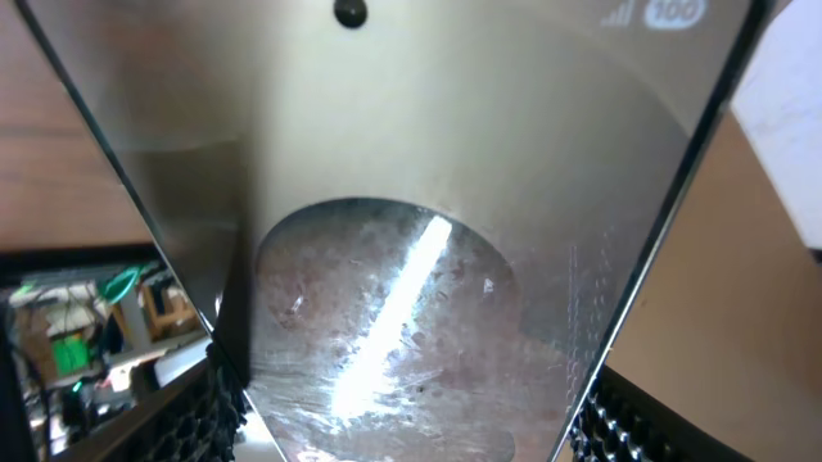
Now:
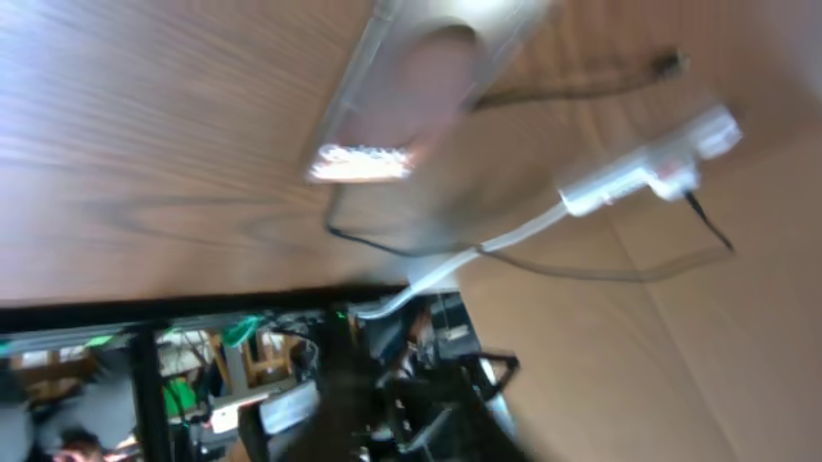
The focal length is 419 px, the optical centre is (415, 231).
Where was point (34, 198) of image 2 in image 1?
out of view
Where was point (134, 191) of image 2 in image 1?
out of view
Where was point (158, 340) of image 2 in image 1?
[8, 300]
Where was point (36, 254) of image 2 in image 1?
out of view
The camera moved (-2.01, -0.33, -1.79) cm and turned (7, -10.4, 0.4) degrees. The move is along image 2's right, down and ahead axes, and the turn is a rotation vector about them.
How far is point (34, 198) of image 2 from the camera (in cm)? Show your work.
Match in image 1: out of view, so can't triangulate
Estimated depth: about 21.1 cm
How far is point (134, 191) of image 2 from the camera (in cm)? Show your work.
Match in image 1: out of view, so can't triangulate
Estimated depth: about 23.5 cm
